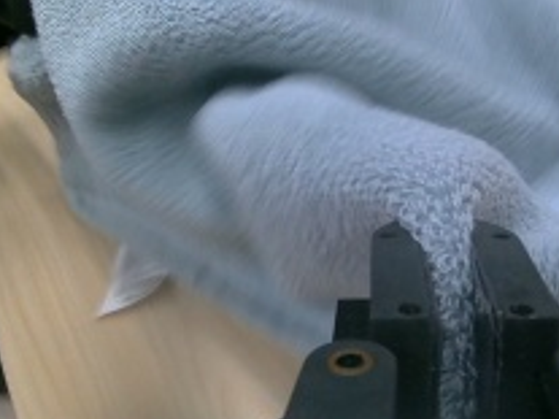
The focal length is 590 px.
(1) Range to point (71, 366), in millimeters?
Solution: 260 millimeters
(2) Range to point (79, 104), in millimeters?
Solution: 208 millimeters
(3) Range to point (303, 204), in millimeters?
Solution: 149 millimeters
